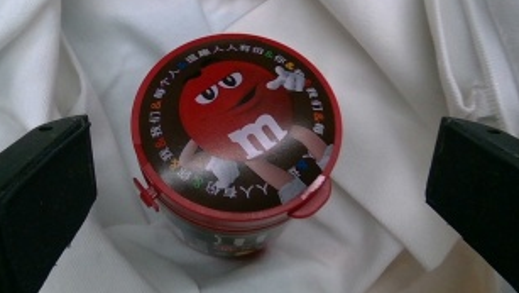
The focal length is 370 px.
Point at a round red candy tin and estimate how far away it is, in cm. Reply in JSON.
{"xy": [235, 124], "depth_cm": 12.4}
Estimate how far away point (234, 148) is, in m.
0.121
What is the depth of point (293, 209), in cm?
11.4
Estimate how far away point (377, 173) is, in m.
0.172
